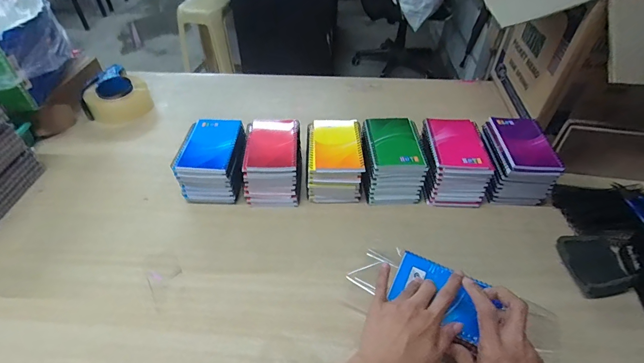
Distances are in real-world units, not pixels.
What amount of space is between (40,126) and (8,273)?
37.7cm

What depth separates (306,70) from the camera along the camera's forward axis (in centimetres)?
239.5

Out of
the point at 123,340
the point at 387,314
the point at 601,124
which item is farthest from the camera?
the point at 601,124

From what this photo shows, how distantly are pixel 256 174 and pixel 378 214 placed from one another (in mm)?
221

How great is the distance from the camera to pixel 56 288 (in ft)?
1.680

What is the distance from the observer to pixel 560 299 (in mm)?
507

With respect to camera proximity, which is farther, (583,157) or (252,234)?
(583,157)

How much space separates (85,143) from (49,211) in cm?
20.5

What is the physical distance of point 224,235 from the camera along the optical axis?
59.6 cm

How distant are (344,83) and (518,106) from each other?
42.6 centimetres

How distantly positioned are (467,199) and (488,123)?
0.496ft

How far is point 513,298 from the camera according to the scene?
0.388 m

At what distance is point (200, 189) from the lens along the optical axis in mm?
613

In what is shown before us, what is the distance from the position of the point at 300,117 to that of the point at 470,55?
85.08 inches

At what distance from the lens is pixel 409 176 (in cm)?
59.9

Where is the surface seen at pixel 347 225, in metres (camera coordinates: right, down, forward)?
(0.044, 0.075, 0.602)

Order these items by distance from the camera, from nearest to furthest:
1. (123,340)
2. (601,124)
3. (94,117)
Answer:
(123,340) < (601,124) < (94,117)

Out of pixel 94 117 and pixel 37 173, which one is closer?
pixel 37 173

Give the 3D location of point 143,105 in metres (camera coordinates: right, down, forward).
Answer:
(-0.444, -0.190, 0.883)

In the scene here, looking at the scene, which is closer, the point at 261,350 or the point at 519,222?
the point at 261,350

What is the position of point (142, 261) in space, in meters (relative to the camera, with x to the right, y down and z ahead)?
(-0.279, 0.125, 0.552)

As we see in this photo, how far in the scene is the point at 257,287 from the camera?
1.719ft

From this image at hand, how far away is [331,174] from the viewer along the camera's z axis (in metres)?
0.585
